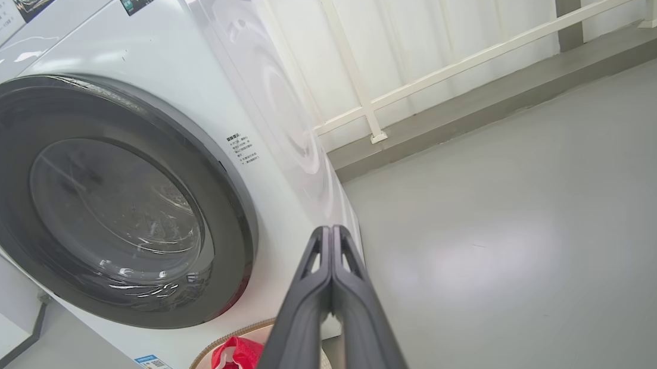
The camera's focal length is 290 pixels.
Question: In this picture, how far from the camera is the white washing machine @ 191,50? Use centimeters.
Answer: 36.1 cm

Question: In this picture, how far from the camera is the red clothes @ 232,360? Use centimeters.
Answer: 51.6 cm

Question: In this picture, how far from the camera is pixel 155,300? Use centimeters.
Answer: 54.5 cm

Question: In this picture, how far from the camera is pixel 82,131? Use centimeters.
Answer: 39.1 cm

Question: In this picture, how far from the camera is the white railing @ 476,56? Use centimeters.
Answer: 115.5 cm

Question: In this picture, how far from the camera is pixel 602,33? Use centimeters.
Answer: 116.7 cm

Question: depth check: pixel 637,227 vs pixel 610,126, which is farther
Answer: pixel 610,126

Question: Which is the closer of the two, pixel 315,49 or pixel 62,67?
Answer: pixel 62,67

